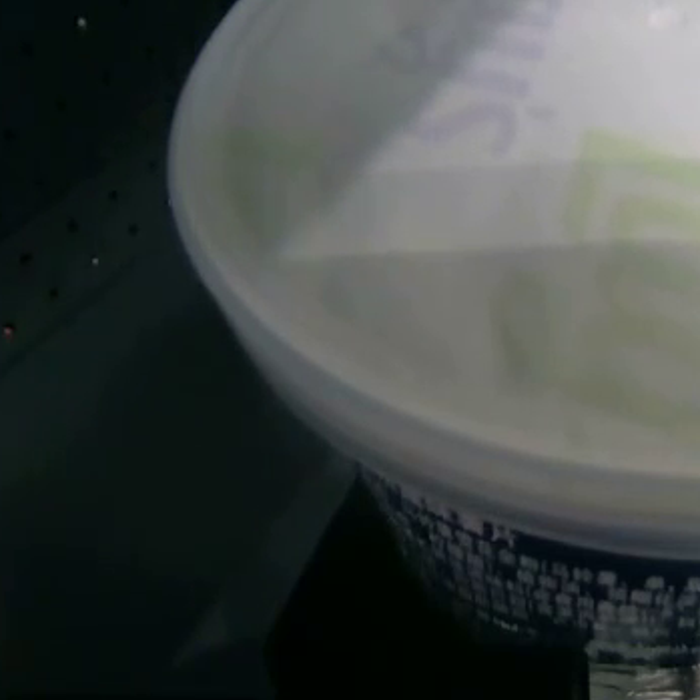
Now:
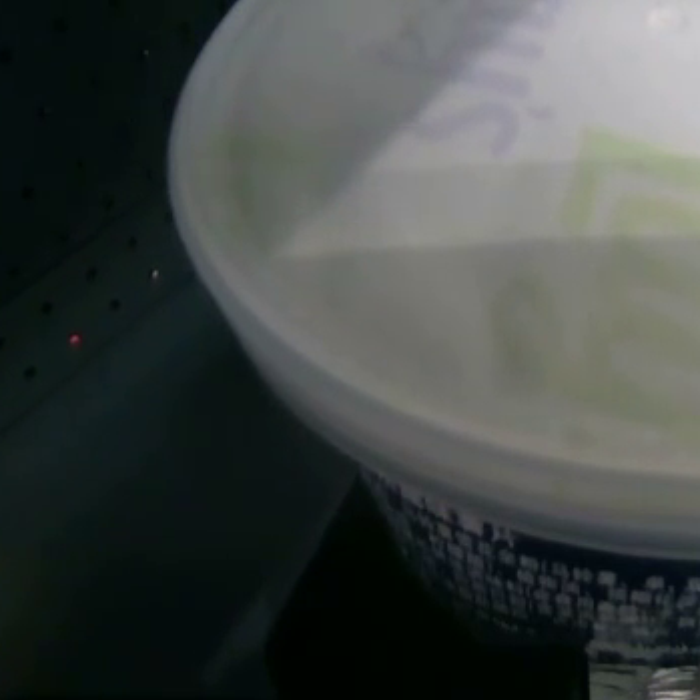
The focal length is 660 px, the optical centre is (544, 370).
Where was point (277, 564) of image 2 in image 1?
[242, 563]
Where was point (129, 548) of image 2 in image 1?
[79, 552]
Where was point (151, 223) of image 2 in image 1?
[92, 204]
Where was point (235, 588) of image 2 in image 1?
[197, 590]
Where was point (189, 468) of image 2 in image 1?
[143, 465]
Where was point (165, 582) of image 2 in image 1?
[120, 587]
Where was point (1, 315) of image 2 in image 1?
out of view
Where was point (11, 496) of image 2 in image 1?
out of view
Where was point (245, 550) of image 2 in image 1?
[207, 550]
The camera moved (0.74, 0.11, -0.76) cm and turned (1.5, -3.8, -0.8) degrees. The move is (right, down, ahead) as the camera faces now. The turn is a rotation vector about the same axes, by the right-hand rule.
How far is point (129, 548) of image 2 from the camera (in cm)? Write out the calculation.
In image 1: (79, 552)
Lens distortion: small
Corrected for the turn = (79, 552) rotated by (-1.5, 3.8, 0.8) degrees = (136, 556)
Parallax in y = 556 - 548 = 8 px, too small to triangulate
Depth ≈ 28.1 cm
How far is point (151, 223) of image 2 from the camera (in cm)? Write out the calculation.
In image 1: (92, 204)
Lens distortion: small
Corrected for the turn = (92, 204) rotated by (-1.5, 3.8, 0.8) degrees = (158, 223)
Parallax in x = 158 - 151 = 7 px, too small to triangulate
Depth ≈ 33.9 cm
